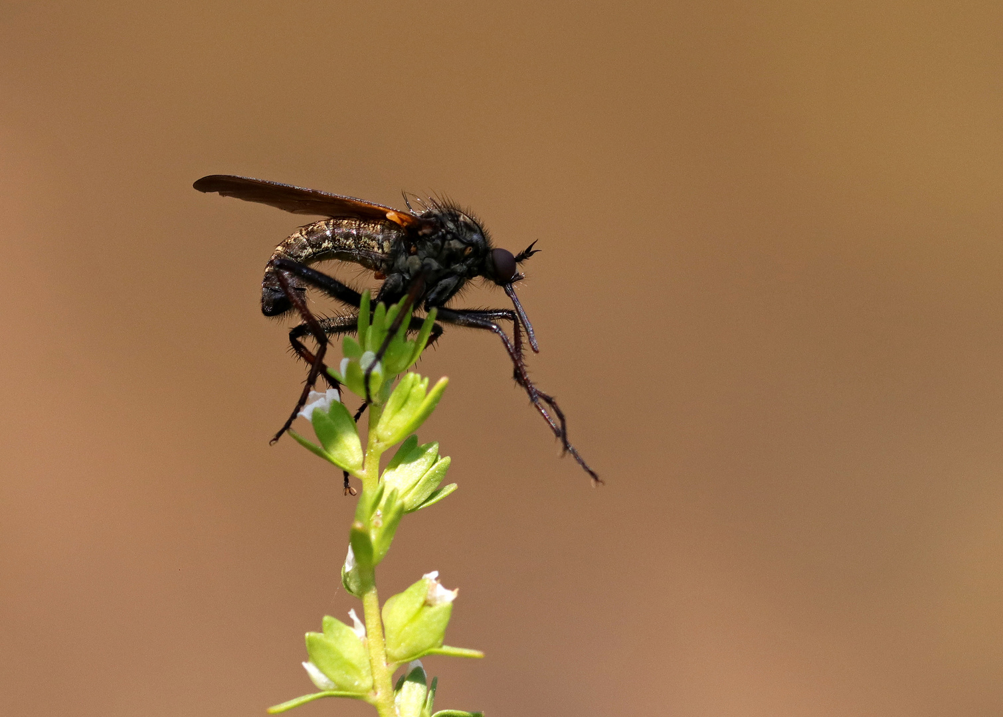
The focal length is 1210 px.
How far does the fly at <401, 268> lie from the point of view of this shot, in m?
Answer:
Somewhere near 0.049 m.
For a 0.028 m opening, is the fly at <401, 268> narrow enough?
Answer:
Yes
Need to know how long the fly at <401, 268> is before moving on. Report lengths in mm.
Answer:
Estimated 20 mm.
